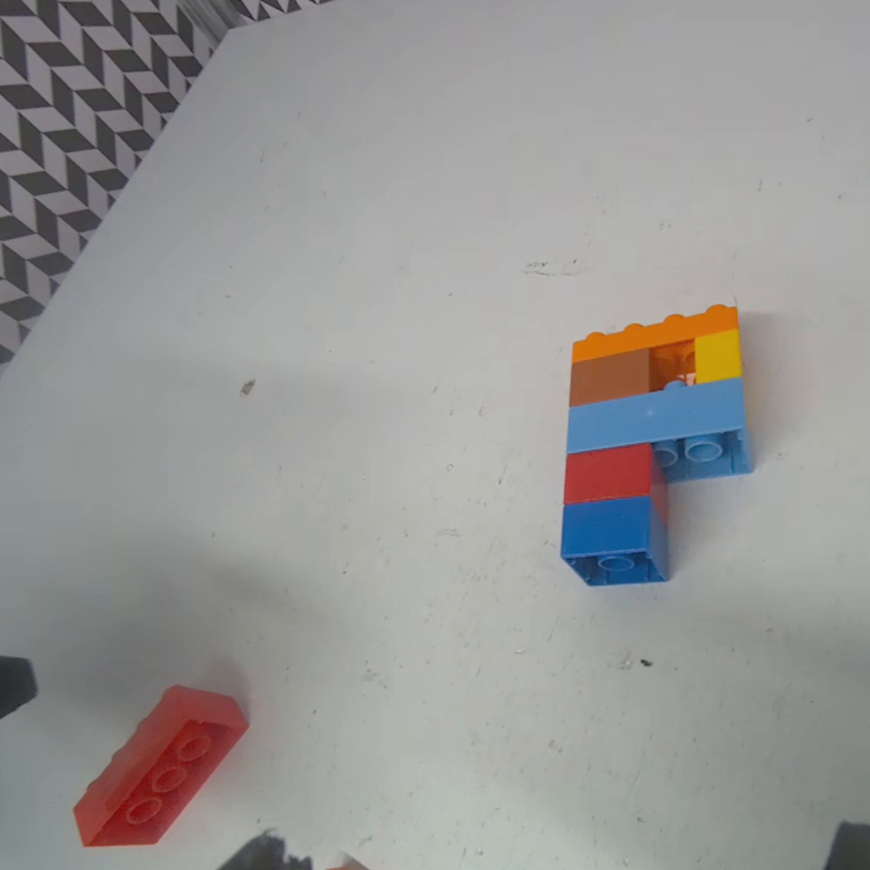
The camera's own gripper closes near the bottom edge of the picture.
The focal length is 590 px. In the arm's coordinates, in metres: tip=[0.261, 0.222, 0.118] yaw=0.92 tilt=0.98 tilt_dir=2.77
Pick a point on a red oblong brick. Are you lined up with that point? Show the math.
Red oblong brick: at (161, 765)
Where the gripper would land if lowered straight down: (665, 852)
Gap right in the picture ~ -0.202 m
Gap up in the picture ~ 0.026 m
Picture right, in the arm's axes = (cos(yaw), sin(yaw)) = (cos(0.92), sin(0.92)) = (0.606, 0.796)
Picture up, in the arm's axes = (-sin(yaw), cos(yaw)) = (-0.796, 0.606)
Move = gap right * picture right + gap up * picture up = -0.202 * (0.606, 0.796) + 0.026 * (-0.796, 0.606) = (-0.143, -0.145) m
Goal = tip + move = (0.261, 0.222) + (-0.143, -0.145) = (0.118, 0.077) m
Length of the move = sqrt((-0.143)**2 + (-0.145)**2) = 0.204 m
Lined up (within 0.02 m)? 0.204 >= 0.02, so no
